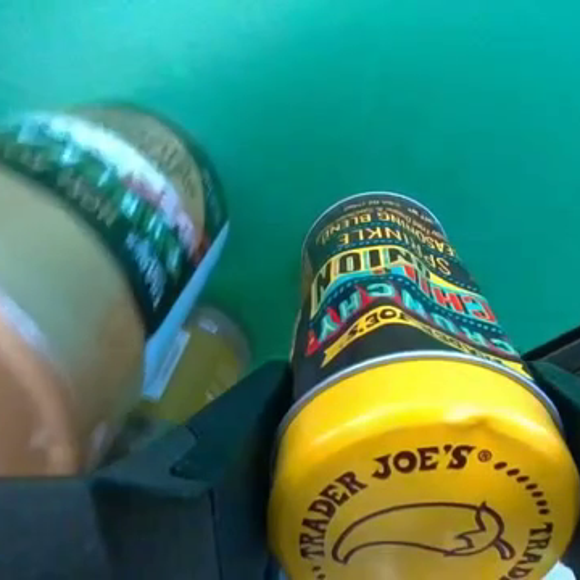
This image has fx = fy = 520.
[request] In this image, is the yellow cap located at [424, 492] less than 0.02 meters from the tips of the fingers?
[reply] no
